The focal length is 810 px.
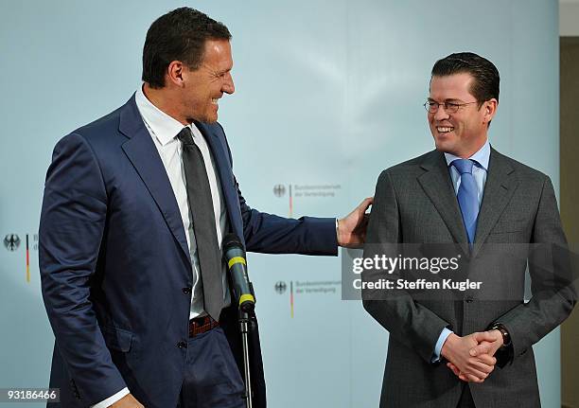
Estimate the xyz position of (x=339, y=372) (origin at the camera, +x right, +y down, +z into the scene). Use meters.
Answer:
(0.26, 0.87, 4.18)

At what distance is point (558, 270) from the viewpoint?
8.20 ft

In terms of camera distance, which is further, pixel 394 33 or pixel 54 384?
pixel 394 33

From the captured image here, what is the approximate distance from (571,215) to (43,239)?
9.95 feet

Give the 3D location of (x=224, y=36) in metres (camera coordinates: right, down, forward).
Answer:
(-0.20, -0.51, 2.49)

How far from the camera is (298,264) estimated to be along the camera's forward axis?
13.6ft

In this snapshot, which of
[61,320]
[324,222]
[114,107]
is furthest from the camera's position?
[114,107]

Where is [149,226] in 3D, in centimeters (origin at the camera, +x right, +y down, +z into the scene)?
(-39, 6, 225)

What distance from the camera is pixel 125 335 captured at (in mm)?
2273

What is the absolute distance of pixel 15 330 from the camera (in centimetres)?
386

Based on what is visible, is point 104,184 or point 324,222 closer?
point 104,184

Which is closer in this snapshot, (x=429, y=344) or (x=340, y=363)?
(x=429, y=344)

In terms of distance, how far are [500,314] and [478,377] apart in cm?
22

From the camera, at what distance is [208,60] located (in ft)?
8.00

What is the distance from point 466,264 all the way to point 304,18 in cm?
201

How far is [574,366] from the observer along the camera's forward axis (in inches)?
173

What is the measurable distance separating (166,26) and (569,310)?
59.1 inches

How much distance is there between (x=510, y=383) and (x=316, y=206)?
1831 mm

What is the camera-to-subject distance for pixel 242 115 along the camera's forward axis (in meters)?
4.04

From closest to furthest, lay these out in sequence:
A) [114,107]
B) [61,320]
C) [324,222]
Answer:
[61,320]
[324,222]
[114,107]

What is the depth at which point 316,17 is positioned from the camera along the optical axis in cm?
407

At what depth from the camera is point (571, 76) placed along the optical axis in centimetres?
429

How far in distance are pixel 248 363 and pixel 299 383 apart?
2.13m
